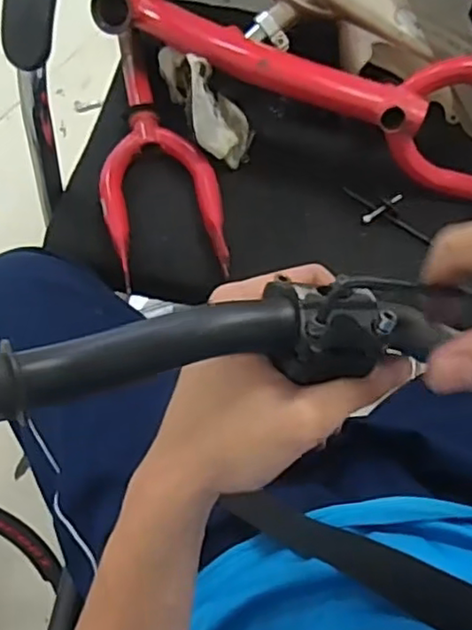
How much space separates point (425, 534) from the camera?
1.399 feet

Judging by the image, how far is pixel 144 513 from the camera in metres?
0.285

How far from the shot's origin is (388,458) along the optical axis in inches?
21.04

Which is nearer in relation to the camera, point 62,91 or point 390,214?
point 390,214

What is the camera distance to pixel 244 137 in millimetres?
762

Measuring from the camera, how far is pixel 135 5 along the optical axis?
731mm

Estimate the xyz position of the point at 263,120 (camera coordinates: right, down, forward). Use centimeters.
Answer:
(3.2, -22.7, 77.7)

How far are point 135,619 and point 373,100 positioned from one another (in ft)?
1.726

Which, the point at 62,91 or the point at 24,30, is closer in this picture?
the point at 24,30

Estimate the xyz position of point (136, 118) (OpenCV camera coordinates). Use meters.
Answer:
(-0.111, -0.217, 0.727)

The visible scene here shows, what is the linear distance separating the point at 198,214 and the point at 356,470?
12.58 inches

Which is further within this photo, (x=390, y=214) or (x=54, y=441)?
(x=390, y=214)

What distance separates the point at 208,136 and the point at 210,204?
7.3 cm

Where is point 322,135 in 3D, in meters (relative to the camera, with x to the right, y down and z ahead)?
(0.099, -0.205, 0.760)

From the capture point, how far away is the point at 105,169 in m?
0.688

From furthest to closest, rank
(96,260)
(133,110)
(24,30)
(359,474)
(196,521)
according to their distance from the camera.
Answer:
(133,110) > (96,260) > (24,30) > (359,474) > (196,521)

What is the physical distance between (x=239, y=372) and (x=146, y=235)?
421 millimetres

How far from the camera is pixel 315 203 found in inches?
27.90

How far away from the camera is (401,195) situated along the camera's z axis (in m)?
0.697

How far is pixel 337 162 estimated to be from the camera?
73.6 centimetres

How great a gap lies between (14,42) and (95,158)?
171mm

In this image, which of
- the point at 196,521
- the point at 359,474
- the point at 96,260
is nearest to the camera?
the point at 196,521

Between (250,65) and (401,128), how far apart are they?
170mm
